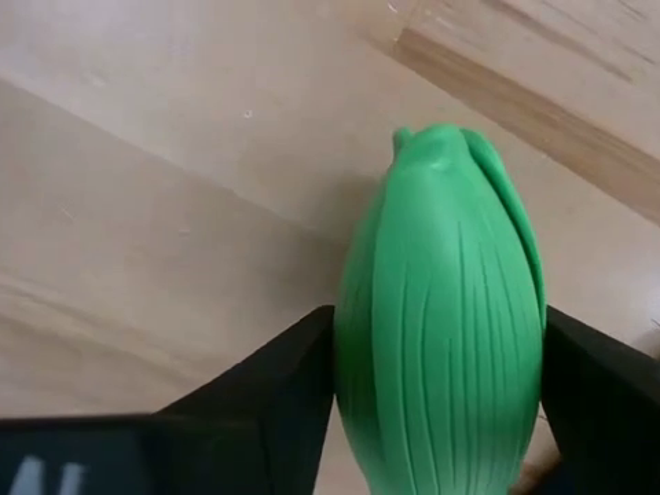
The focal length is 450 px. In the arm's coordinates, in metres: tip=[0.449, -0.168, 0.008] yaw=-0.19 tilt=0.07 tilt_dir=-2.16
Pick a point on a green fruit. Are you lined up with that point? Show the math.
Green fruit: at (442, 330)
Going straight down, the gripper lands at: (439, 324)
Error right in the picture ≈ -0.002 m
Error up in the picture ≈ 0.015 m
Picture right, in the arm's axes = (cos(yaw), sin(yaw)) = (cos(-0.19), sin(-0.19)) = (0.982, -0.189)
Picture up, in the arm's axes = (-sin(yaw), cos(yaw)) = (0.189, 0.982)
Move = error right × picture right + error up × picture up = -0.002 × (0.982, -0.189) + 0.015 × (0.189, 0.982) = (0.001, 0.015) m
Goal = tip + move = (0.449, -0.168) + (0.001, 0.015) = (0.450, -0.153) m
Distance to move = √(0.001² + 0.015²) = 0.015 m
Lined up (within 0.02 m)? 0.015 < 0.02, so yes
